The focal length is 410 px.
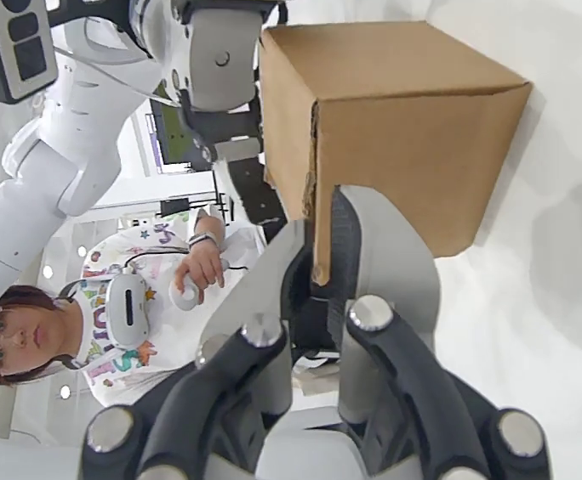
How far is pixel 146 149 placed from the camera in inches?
204.75

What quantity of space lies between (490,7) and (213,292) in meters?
0.814

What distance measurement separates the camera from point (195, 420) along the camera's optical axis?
6.9 centimetres

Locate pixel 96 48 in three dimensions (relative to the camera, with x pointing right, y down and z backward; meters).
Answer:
(-0.153, -0.152, -0.323)

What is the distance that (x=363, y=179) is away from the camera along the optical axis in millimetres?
143

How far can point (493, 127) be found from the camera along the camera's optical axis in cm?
13.8

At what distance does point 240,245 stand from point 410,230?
83.8cm

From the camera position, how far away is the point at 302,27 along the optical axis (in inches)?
6.92

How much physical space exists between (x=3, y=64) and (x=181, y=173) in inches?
200.84

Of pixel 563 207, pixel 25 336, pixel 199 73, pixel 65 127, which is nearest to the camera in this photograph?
pixel 563 207

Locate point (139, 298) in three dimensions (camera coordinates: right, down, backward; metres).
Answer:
(-0.309, 0.117, -0.882)

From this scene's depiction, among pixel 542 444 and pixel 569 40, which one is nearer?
pixel 542 444

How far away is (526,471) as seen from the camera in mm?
62

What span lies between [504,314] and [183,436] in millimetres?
154

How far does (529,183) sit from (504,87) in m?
0.038

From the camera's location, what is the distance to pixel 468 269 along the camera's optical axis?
0.195 metres

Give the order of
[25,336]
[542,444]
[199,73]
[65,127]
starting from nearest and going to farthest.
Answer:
[542,444] → [199,73] → [65,127] → [25,336]

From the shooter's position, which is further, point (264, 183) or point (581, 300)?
point (264, 183)

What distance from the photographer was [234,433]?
0.260 ft

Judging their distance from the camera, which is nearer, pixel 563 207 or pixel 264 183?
pixel 563 207

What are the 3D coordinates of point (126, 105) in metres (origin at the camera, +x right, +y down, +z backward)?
(-0.165, -0.136, -0.417)

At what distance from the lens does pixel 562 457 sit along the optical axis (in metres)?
0.153

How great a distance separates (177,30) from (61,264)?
5.889 metres
